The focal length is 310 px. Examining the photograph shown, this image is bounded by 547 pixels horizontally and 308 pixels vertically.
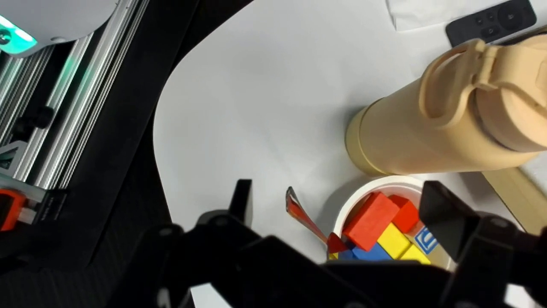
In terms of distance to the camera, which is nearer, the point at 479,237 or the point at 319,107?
the point at 479,237

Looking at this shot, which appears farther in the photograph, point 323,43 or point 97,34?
point 323,43

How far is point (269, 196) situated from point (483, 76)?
0.261 m

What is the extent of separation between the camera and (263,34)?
404mm

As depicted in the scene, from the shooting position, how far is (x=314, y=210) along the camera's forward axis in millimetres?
392

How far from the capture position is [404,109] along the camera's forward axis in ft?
0.846

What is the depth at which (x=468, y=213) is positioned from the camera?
0.126 meters

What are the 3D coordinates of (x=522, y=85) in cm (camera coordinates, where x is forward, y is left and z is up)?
(17.2, -13.5, 3.8)

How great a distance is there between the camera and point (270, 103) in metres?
0.397

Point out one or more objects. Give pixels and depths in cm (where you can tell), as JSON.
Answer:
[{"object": "white bowl", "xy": [357, 196], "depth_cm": 33.9}, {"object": "spoon", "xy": [304, 219]}]

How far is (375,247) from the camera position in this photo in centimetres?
35.1

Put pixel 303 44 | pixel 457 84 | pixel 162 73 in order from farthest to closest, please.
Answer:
pixel 303 44 > pixel 162 73 > pixel 457 84

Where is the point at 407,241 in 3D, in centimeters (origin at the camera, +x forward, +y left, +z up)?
(36.2, -15.2, -9.9)

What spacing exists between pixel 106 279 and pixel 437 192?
0.990 m

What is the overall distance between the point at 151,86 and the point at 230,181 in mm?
151

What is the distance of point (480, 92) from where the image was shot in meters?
0.192

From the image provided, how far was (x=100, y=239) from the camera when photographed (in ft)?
1.206

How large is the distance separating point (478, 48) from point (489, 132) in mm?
53
